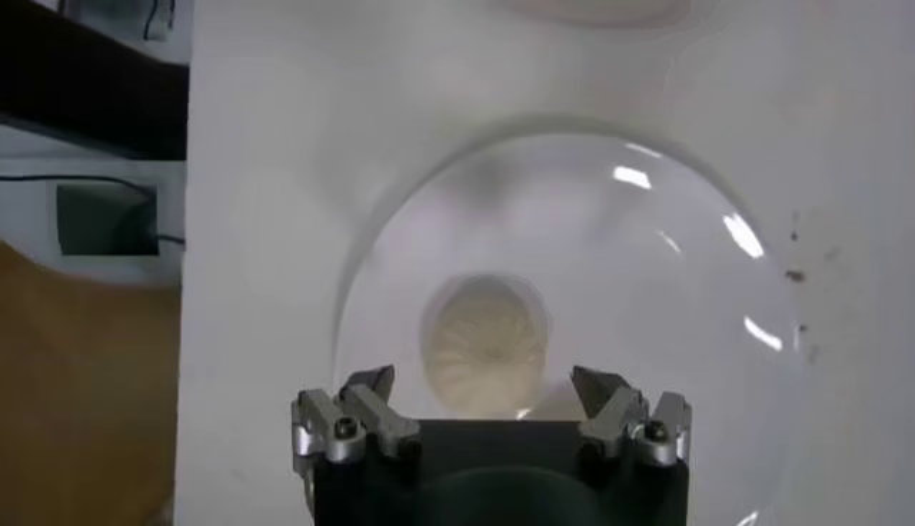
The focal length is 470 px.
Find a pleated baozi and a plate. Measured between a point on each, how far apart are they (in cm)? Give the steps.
Pleated baozi: at (486, 345), depth: about 32.4 cm
Plate: at (686, 273), depth: about 32.6 cm
Gap in the image plane: about 14.9 cm
Depth gap = 32.6 - 32.4 = 0.2 cm
Distance = sqrt(gap in the image plane^2 + depth gap^2) = sqrt(14.9^2 + 0.2^2) = 14.9 cm
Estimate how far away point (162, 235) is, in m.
0.819
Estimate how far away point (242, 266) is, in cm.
32.2
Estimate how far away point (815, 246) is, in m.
0.346
